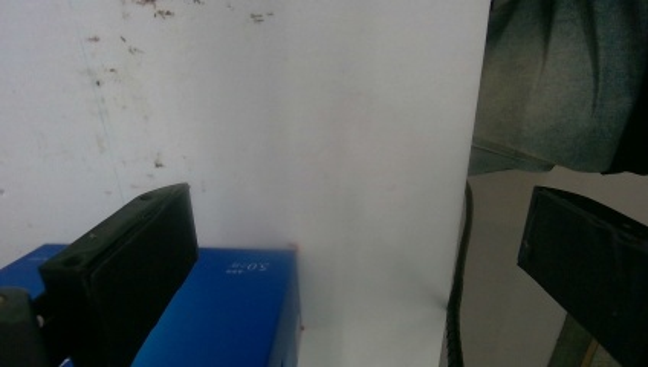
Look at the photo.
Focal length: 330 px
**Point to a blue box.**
(222,314)

